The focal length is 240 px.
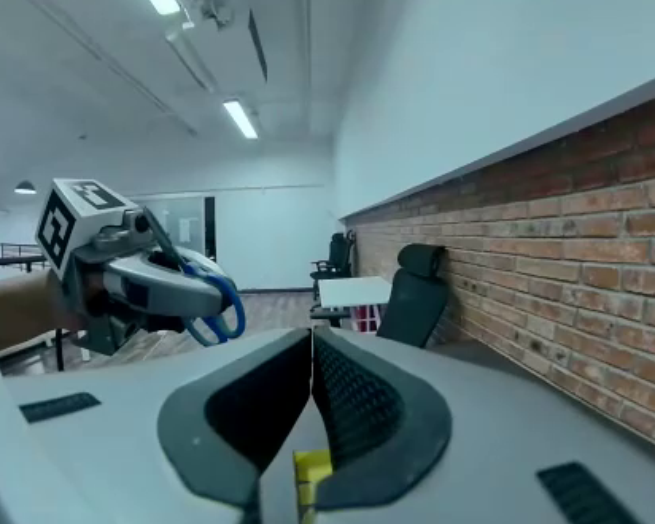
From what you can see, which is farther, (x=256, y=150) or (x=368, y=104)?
(x=256, y=150)

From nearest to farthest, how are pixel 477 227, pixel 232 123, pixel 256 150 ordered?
1. pixel 477 227
2. pixel 232 123
3. pixel 256 150

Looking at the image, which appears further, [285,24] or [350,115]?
[350,115]

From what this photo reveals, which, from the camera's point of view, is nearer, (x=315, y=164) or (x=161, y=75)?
(x=161, y=75)

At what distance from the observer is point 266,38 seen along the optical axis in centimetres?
169.2

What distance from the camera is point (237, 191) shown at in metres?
4.218

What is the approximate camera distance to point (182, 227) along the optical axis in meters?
4.284

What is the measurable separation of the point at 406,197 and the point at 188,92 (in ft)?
10.888

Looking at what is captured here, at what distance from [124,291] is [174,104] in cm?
417.3

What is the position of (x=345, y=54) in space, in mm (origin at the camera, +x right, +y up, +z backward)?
(221, 2107, -1900)

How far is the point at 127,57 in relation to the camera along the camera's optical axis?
5.150 feet

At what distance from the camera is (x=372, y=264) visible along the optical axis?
258.2 centimetres

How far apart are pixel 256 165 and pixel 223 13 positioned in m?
3.152

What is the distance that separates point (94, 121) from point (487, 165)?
209.63 inches

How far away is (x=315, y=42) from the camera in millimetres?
1690

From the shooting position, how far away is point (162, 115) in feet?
9.824

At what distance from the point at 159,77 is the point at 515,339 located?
156.89 inches

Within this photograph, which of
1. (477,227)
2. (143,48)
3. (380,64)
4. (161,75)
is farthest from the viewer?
(161,75)

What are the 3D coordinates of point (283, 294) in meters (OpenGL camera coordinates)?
(-0.806, -0.618, -4.510)

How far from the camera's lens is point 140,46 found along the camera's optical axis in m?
1.476

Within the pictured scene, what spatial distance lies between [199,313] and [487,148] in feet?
2.494

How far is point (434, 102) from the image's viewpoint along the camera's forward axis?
2.506 feet

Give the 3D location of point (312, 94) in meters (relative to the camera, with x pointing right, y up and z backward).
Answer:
(-0.182, 2.187, -2.662)
